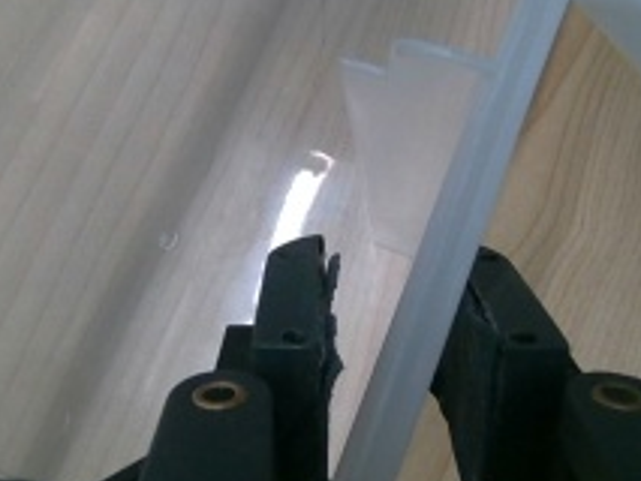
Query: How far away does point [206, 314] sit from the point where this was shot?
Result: 6.7 inches
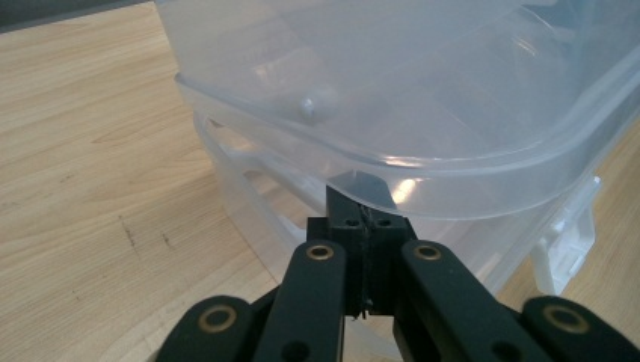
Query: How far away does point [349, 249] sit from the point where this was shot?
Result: 3.2 inches
